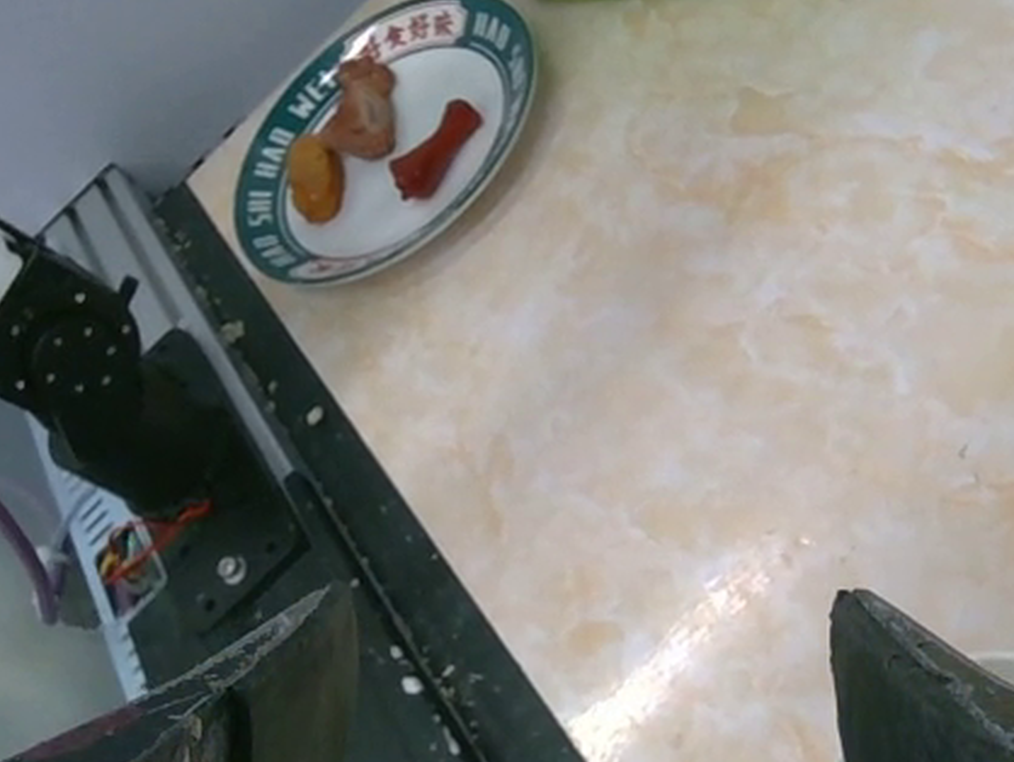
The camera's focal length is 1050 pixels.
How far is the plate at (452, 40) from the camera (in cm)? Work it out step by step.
Real size ≈ 19.9 cm
Opposite edges: (257, 265), (512, 10)
Size in the image = sqrt((512 - 257)^2 + (265 - 10)^2) = 361 px
Depth = focal length * real size / size in the image = 1050 * 19.9 / 361 = 57.9 cm
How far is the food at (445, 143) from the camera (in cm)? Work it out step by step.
Real size ≈ 6.0 cm
Opposite edges: (400, 191), (476, 112)
Size in the image = sqrt((476 - 400)^2 + (191 - 112)^2) = 110 px
Depth = focal length * real size / size in the image = 1050 * 6.0 / 110 = 57.3 cm
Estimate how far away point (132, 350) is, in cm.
46.5
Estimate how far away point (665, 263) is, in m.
0.476
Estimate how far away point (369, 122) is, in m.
0.591
